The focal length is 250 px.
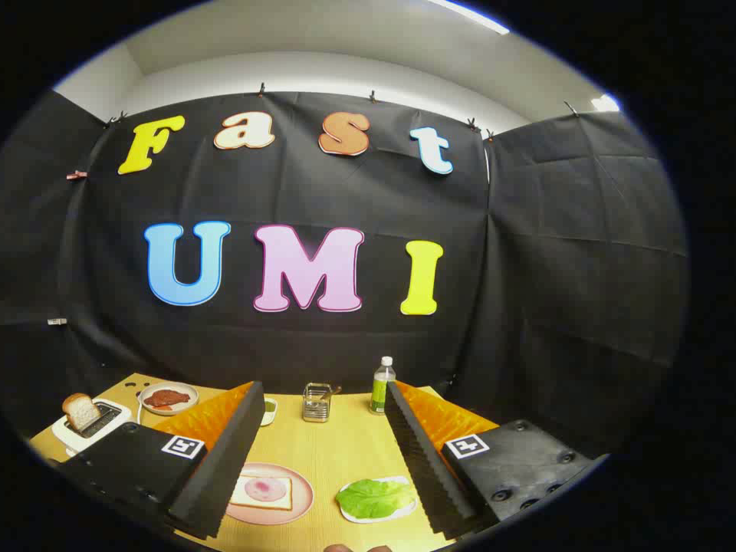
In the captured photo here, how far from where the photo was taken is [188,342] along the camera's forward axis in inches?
27.71

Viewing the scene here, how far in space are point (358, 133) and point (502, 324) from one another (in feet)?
3.669

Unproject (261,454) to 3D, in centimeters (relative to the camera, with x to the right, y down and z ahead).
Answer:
(-22.9, 48.1, 40.3)

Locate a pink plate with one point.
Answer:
[301, 507]

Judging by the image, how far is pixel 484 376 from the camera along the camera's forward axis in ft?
3.202

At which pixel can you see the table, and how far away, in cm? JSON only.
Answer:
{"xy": [331, 448], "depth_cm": 47.4}

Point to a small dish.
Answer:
(270,410)

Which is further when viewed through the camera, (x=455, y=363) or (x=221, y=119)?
(x=455, y=363)

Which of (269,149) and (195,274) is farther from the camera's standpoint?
(269,149)

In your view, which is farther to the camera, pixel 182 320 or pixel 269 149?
pixel 269 149

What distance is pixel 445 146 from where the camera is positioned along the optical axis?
1054 mm

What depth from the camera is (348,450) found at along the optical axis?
0.473m

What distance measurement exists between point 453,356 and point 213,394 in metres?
1.004

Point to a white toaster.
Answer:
(92, 433)

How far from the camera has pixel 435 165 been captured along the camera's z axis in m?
1.027

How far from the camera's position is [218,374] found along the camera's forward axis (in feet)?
2.406

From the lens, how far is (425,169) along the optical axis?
3.289ft

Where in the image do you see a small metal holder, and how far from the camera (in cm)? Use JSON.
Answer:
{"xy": [317, 402], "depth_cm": 59.8}

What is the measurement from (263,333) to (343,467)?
56.5 cm

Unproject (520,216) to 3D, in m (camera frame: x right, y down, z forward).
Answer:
(0.708, -0.312, 0.970)

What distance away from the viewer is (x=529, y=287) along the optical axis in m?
0.898

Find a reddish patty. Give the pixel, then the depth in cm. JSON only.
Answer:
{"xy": [168, 397], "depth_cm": 50.3}

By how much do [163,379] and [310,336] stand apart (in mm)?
662
